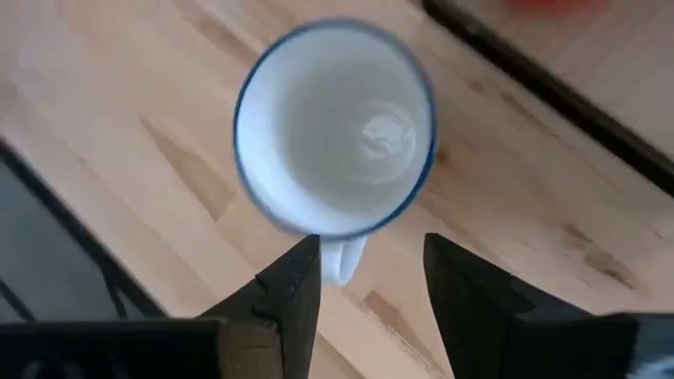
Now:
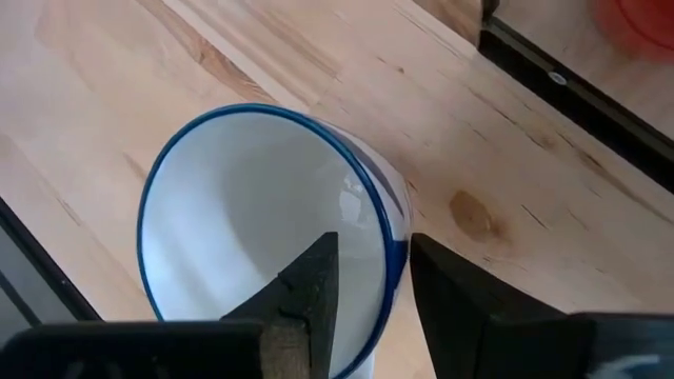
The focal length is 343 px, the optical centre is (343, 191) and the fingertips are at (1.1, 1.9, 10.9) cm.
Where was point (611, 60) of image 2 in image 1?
[502, 13]
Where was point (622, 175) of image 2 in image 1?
[531, 107]
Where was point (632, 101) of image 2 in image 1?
[519, 41]
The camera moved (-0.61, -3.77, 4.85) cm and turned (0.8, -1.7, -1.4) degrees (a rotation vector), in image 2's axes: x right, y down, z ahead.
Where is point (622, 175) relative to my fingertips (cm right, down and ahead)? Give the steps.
Match in image 1: (531, 107)
Lens distortion: small
With the camera's turn undone = (531, 107) rotated by (-0.8, 1.7, 1.4) degrees = (546, 115)
Shift in x = 546 - 622 = -76 px
Pixels from centre = 546 - 343 = 203 px
Depth = (focal length * move right - pixels from centre * move ahead) / shift = (343 * (-0.61) - 203 * 4.85) / (-76) = (-209.23 - 984.55) / (-76) = -1193.78 / (-76) = 15.7 cm
Right of the camera ≈ 13.0 cm
Down from the camera ≈ -0.8 cm
Offset = (right, down, depth) - fingertips = (13.0, -0.8, 15.7) - (1.1, 1.9, 10.9) = (11.9, -2.7, 4.8) cm
Would closing now pinch that exact spot? no
